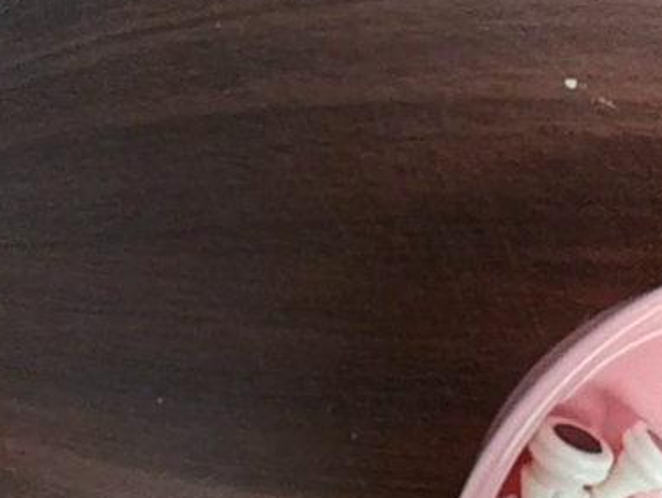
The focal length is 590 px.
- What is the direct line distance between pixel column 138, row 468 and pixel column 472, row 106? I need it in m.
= 0.127
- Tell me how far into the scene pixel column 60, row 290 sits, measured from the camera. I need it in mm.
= 159
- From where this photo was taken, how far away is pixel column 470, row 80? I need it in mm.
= 136
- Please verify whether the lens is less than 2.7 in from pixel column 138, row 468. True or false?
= False
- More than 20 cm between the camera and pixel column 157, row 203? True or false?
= False
